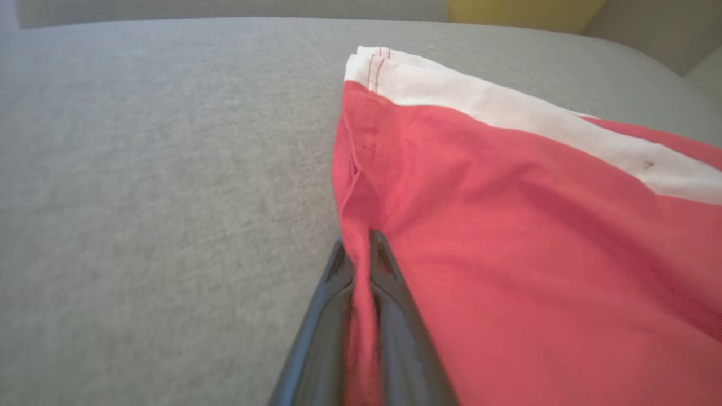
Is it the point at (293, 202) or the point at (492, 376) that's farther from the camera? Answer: point at (293, 202)
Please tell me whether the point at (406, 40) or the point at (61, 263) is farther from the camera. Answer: point at (406, 40)
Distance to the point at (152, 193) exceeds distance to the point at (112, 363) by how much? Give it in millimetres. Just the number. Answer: 26
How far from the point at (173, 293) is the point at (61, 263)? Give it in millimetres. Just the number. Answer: 35
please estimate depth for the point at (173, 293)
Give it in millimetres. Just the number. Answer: 81
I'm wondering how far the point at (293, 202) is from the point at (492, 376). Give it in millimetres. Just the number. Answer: 86
